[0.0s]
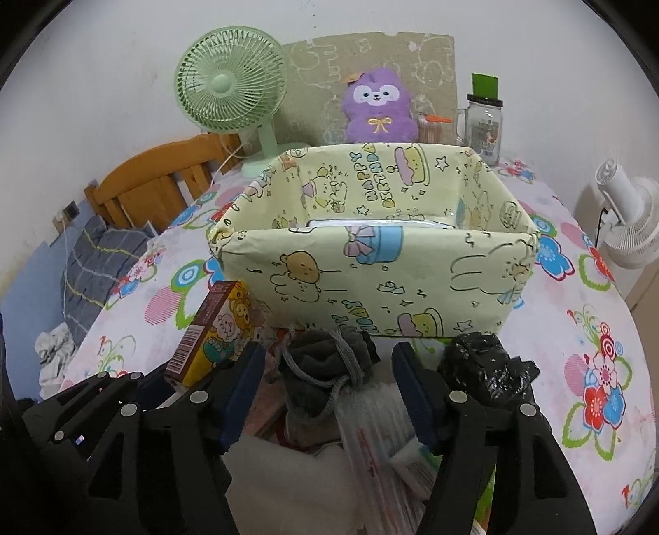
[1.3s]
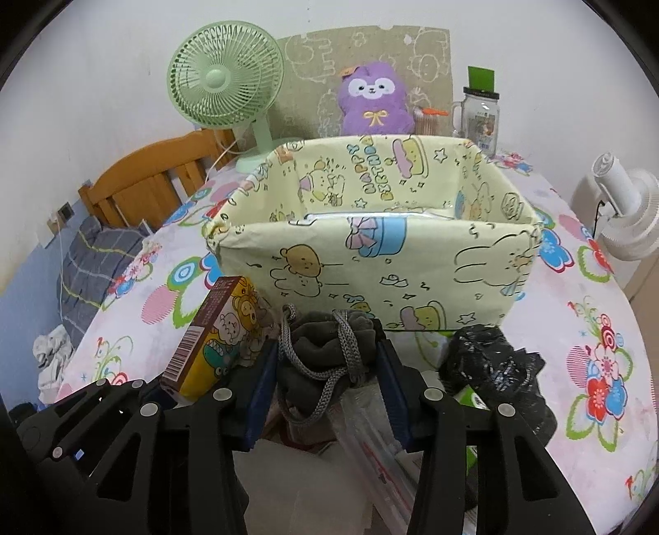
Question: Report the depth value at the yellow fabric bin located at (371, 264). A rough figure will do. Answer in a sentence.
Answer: It's 5 inches away.

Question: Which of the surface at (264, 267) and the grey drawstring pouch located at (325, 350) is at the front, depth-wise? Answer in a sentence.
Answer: The grey drawstring pouch located at (325, 350) is nearer the lens.

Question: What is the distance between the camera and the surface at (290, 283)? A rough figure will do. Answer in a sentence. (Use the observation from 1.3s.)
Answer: It's 6 inches away.

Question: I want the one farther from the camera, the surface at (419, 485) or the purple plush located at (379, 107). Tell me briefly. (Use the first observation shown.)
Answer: Farther: the purple plush located at (379, 107)

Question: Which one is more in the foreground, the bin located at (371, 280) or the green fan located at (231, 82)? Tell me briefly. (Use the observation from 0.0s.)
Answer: The bin, I think.

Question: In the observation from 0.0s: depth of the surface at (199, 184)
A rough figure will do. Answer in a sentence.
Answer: It's 27 inches away.

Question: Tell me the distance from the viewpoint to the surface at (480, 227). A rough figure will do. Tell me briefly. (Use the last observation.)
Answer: Roughly 4 inches.

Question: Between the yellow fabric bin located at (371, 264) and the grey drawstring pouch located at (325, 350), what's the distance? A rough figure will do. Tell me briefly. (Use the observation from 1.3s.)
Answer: Estimated: 2 inches.

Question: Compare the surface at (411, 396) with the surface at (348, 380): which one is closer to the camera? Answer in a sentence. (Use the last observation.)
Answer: The surface at (411, 396) is in front.

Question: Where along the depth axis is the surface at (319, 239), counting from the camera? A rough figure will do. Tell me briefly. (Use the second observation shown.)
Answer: About 5 inches.

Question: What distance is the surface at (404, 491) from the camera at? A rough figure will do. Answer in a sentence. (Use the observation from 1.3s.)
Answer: It's 3 inches away.

